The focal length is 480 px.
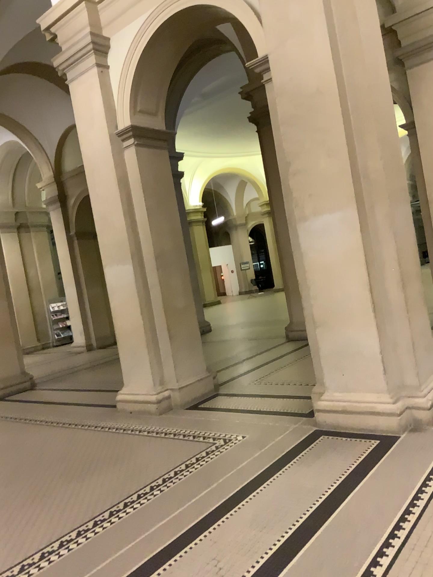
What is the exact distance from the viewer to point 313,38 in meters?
3.76

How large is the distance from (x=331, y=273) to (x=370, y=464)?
4.84 ft

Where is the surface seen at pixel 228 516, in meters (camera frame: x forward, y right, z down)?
(2.82, 0.07, 1.37)

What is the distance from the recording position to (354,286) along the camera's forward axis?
3.79 metres

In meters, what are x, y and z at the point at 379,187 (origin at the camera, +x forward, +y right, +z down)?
(3.83, 1.30, -0.76)

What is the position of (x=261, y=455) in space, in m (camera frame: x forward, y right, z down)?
(3.64, 0.35, 1.31)

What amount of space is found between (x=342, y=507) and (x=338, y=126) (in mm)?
2681

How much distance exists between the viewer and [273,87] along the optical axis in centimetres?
402

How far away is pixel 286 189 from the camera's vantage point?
13.6 ft

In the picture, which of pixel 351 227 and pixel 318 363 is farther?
pixel 318 363

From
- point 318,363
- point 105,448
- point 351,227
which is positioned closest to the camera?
point 351,227

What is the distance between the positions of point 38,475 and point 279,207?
10.2 feet

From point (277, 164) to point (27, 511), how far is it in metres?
3.29

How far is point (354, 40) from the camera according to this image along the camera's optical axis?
3.82 metres

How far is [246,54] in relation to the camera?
4.33 m

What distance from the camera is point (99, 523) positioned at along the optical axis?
9.91 ft

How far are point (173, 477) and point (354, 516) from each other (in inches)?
55.9

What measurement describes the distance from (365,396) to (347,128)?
212 centimetres

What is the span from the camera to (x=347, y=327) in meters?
3.87

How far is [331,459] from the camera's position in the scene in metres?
3.35

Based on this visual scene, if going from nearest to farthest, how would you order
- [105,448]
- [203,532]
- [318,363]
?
[203,532], [318,363], [105,448]

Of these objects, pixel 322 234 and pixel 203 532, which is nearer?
pixel 203 532
